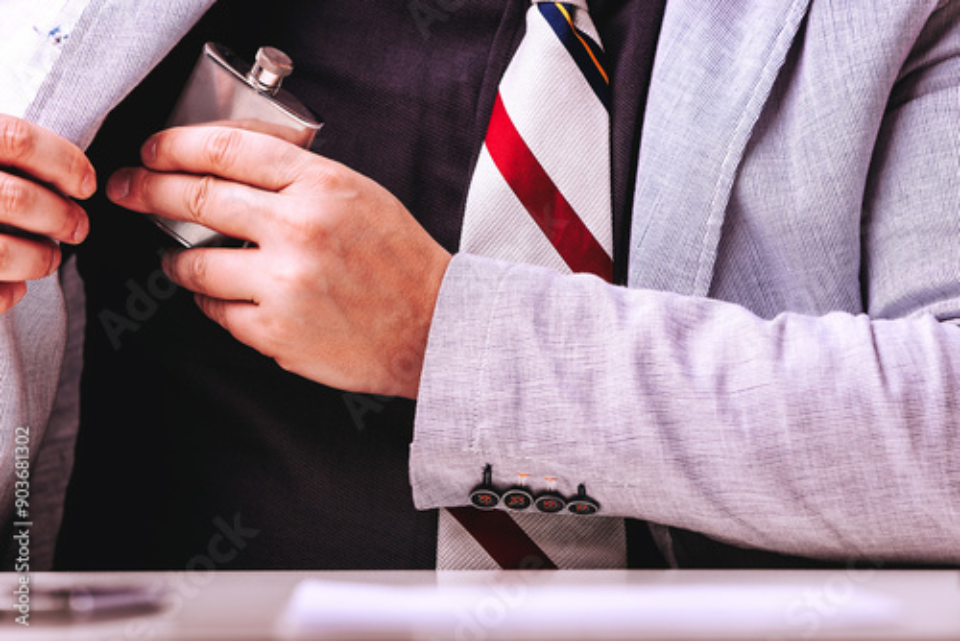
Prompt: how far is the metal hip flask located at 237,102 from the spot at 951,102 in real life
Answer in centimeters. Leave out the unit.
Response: 36.3

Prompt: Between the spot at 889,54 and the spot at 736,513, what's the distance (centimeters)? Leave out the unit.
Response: 25.1

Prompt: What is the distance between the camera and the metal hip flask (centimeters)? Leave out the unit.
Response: 48.2

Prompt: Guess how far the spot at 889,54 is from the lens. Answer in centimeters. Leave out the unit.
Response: 51.5

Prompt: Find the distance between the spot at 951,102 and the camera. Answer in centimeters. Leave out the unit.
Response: 51.4

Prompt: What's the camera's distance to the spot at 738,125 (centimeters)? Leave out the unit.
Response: 53.3

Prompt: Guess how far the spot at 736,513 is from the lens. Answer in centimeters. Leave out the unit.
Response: 46.7

